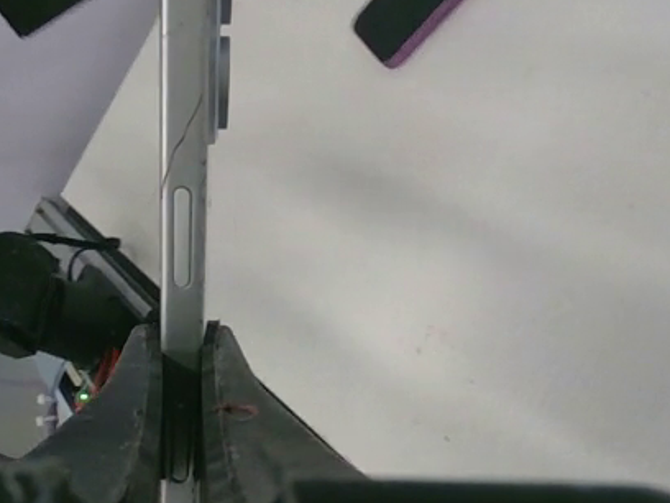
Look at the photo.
From this vantage point, how far off is the surface at [97, 13]? Round it.
Answer:
79cm
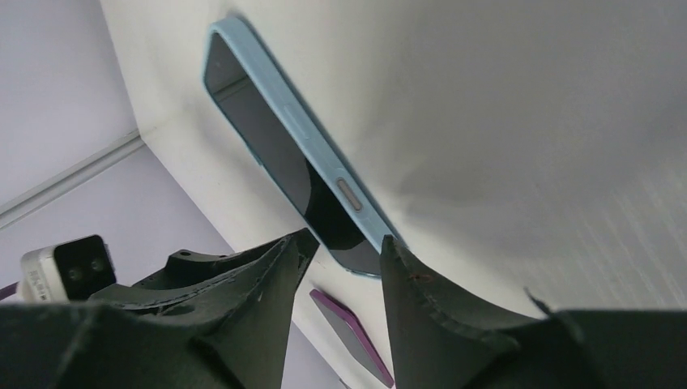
From this vantage point, how far off is the surface at [571, 240]? Round it.
Answer:
10cm
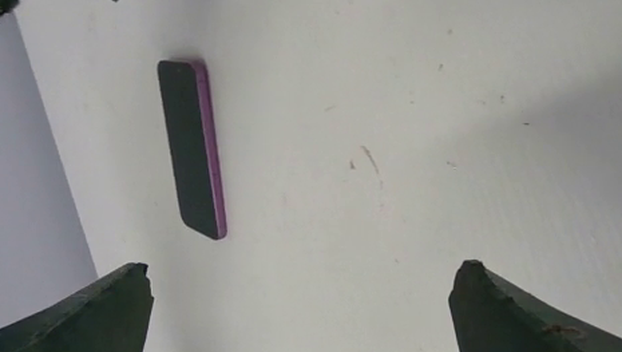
From this vantage point, how far off is the surface at [147, 117]? Round it.
Answer:
56cm
